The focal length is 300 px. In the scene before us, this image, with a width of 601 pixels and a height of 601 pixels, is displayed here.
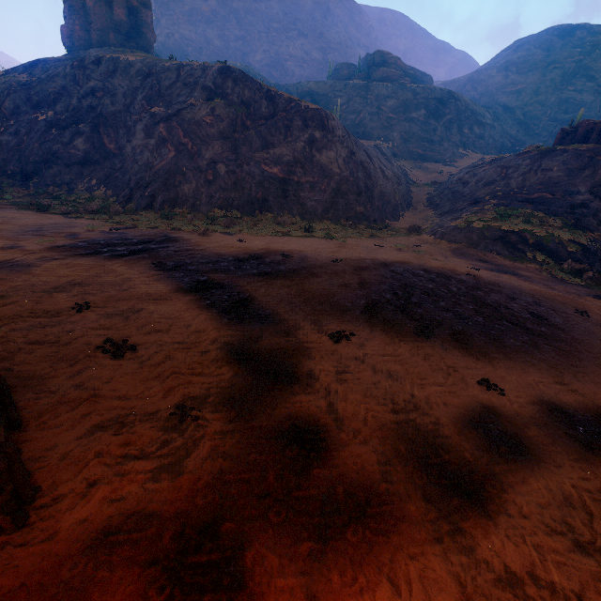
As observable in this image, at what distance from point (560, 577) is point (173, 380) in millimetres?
6221

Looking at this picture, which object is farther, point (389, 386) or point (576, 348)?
point (576, 348)

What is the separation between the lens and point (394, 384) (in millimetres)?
6473

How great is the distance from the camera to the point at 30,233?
1484 centimetres

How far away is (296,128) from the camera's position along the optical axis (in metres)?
26.7

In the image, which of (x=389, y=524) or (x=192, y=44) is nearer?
(x=389, y=524)

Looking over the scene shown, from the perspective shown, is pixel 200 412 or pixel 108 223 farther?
pixel 108 223

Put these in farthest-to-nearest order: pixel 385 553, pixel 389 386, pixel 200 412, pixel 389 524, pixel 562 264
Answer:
1. pixel 562 264
2. pixel 389 386
3. pixel 200 412
4. pixel 389 524
5. pixel 385 553

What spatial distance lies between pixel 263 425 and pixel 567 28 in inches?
3965

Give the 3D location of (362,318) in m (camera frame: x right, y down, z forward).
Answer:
(1.92, 0.57, 9.38)

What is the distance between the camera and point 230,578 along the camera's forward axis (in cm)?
322

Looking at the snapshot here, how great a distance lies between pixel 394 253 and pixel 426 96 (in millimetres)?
50858

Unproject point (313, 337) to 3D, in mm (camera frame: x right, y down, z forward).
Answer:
(339, 992, 8039)

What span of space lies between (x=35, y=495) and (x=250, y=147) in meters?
26.4

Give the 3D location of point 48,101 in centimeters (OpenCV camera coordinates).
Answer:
(-2563, -2019, 3055)

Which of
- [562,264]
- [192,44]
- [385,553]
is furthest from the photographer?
[192,44]

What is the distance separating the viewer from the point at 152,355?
6.71m

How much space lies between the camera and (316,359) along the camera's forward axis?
23.4ft

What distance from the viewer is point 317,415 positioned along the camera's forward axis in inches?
216

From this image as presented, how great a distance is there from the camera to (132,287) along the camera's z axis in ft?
32.7

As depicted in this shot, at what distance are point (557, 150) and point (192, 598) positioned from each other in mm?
35391

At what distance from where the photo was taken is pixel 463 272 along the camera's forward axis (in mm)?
15430

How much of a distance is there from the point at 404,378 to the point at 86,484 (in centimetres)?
585
